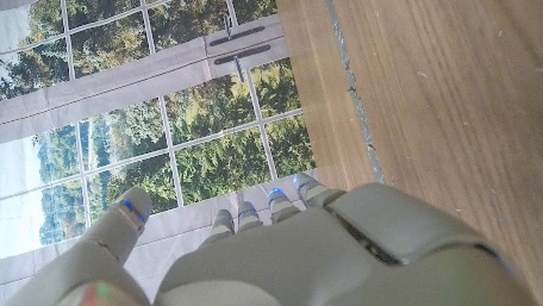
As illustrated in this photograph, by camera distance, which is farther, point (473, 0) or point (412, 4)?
point (412, 4)

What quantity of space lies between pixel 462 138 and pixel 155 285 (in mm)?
517

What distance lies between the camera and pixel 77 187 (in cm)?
51.4

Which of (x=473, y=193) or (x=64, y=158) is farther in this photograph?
(x=64, y=158)

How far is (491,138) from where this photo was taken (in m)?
0.148

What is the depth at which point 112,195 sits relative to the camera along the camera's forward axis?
512 millimetres

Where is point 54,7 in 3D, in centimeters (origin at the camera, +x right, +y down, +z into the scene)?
(-53.7, -33.0, 60.8)

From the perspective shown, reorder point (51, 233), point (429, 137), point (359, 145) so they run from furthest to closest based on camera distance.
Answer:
point (51, 233)
point (359, 145)
point (429, 137)

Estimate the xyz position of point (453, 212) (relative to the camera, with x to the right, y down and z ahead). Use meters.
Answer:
(0.115, 0.036, 0.186)

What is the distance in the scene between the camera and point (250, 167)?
21.21 inches

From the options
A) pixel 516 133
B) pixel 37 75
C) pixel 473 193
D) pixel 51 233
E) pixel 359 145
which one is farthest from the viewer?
pixel 37 75

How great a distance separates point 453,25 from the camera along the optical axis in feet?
0.516

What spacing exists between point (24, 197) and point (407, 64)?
703 millimetres

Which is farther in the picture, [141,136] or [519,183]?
[141,136]

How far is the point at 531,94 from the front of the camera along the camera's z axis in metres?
0.126

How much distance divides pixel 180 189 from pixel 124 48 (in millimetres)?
336

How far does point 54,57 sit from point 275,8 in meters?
0.527

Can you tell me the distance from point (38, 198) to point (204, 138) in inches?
14.56

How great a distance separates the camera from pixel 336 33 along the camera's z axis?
0.312 meters

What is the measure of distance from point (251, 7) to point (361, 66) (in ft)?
1.392

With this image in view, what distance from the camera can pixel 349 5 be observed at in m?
0.270

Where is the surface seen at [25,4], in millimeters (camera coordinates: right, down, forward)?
(-616, -343, 609)

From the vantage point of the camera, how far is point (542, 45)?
0.118 m
